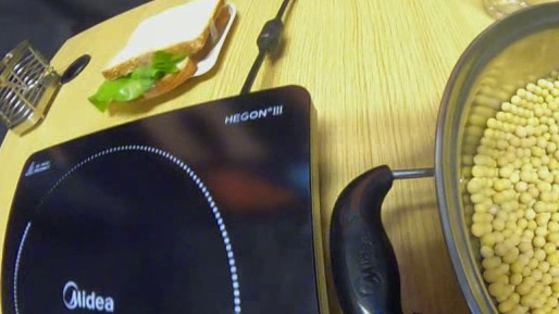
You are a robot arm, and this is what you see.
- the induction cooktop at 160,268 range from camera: 14.4 cm.
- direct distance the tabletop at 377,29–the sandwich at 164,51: 17.3 cm.
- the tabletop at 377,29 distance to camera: 25.3 cm.
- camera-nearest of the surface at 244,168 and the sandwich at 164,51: The surface at 244,168.
